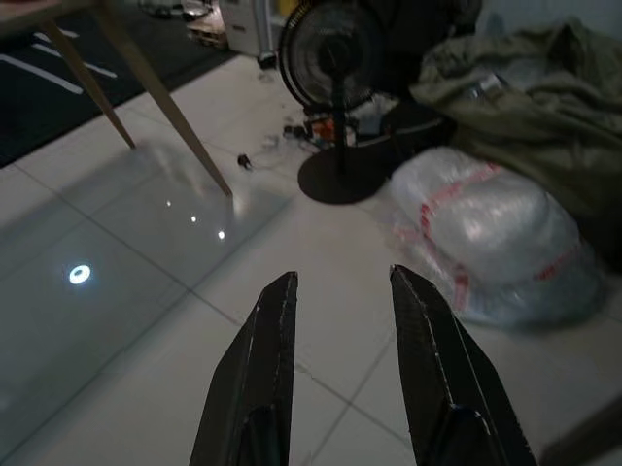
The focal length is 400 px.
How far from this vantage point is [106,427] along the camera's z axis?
0.889 m

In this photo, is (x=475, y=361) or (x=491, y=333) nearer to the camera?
(x=475, y=361)

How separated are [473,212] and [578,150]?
0.267 meters

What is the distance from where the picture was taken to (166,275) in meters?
1.168

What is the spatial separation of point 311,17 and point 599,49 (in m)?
0.725

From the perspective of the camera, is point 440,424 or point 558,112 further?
point 558,112

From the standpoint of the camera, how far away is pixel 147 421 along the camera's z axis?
0.887 meters

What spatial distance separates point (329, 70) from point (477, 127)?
0.422 m

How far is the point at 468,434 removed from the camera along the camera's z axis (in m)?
0.067

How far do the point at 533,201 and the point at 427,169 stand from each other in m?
0.271

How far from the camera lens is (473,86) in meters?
0.985

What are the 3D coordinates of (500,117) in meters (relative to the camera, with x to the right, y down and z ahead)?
(0.434, -0.272, 0.936)

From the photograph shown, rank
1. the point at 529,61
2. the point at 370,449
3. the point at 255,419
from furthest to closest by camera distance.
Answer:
1. the point at 529,61
2. the point at 370,449
3. the point at 255,419

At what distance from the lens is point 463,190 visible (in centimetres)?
95.8

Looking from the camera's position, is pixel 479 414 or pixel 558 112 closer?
pixel 479 414

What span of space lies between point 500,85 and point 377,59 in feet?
1.069

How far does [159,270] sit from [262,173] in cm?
50.0

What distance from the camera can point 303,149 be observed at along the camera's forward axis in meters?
1.516

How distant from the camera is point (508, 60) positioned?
1067 millimetres

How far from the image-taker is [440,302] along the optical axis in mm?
88

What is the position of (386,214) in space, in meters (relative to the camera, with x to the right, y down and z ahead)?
(0.221, -0.060, 1.247)

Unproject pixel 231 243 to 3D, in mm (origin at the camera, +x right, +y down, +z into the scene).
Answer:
(-259, 31, 1232)

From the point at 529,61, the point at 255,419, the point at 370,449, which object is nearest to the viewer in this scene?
the point at 255,419
